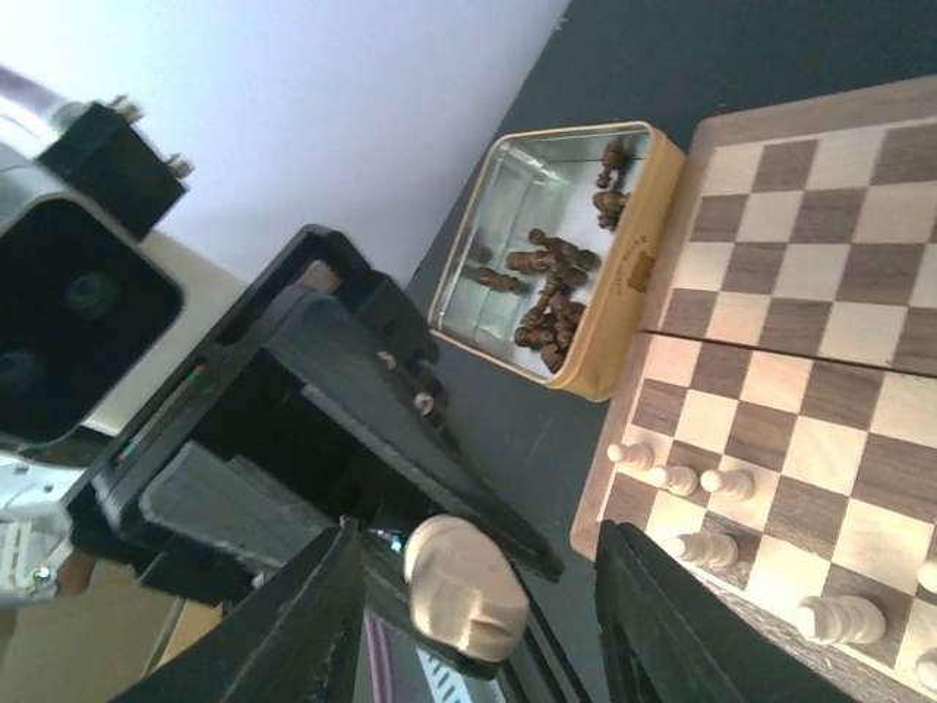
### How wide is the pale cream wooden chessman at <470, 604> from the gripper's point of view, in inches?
I'd put it at 0.9 inches.

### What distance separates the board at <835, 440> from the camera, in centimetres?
25.9 centimetres or so.

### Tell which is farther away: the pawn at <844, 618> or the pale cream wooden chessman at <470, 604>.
It would be the pawn.

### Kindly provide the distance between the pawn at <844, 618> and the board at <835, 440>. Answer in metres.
Looks like 0.083 metres.

